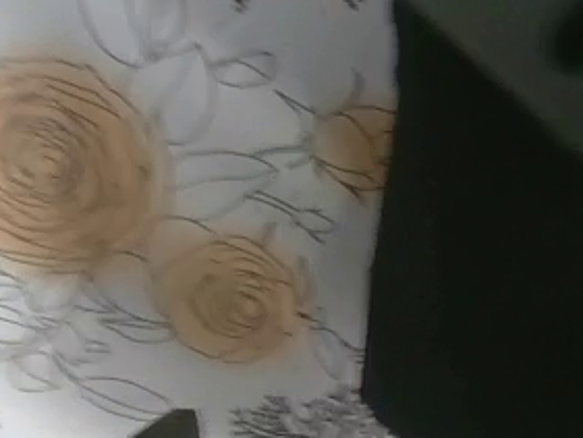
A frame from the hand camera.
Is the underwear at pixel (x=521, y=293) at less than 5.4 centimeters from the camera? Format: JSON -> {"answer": false}
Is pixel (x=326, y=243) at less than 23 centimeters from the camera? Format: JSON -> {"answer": true}
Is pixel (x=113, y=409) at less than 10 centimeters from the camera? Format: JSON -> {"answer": false}
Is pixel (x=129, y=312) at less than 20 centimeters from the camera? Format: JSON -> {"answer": true}
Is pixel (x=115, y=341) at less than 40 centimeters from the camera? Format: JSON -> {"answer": true}
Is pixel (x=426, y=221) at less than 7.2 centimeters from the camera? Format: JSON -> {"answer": false}
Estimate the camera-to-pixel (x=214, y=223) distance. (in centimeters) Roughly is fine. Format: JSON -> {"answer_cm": 16}
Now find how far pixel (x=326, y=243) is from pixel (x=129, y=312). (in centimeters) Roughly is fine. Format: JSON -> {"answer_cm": 4}
